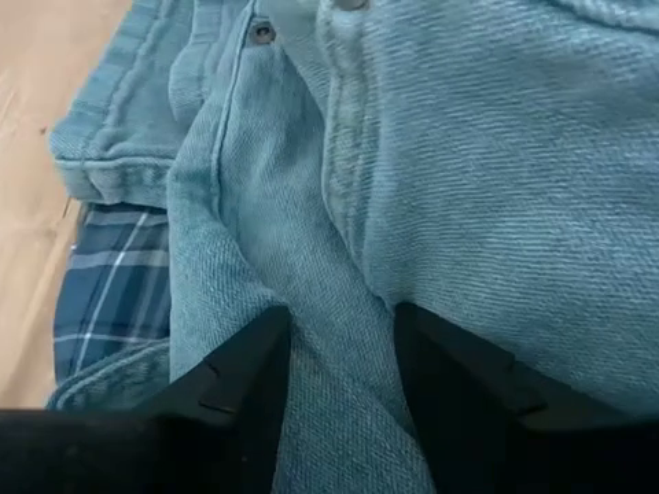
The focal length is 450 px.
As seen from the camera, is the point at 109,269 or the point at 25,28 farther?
the point at 25,28

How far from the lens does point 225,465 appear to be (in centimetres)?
5.4

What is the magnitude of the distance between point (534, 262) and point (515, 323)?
1.2 centimetres

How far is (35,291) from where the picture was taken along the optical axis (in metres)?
0.181

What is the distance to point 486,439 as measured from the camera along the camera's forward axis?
0.064 m

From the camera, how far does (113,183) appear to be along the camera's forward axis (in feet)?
0.506

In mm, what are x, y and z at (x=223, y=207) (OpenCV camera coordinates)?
(-31, -11, 127)

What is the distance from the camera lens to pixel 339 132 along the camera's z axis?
0.101 metres

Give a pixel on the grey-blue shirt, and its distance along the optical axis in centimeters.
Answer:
(334, 345), 10.7 centimeters

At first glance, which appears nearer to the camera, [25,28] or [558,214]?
[558,214]

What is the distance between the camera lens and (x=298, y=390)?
0.100 m

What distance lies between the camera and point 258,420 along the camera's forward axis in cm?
7.2

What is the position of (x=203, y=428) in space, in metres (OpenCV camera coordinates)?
(-0.014, 0.020, 0.047)

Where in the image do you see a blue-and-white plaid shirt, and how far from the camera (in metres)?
(114, 294), 0.146 metres

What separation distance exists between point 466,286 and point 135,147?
0.124 meters

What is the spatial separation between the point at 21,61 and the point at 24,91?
0.018 meters

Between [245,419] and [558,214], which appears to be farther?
[558,214]

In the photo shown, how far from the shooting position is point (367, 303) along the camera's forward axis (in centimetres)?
11.2
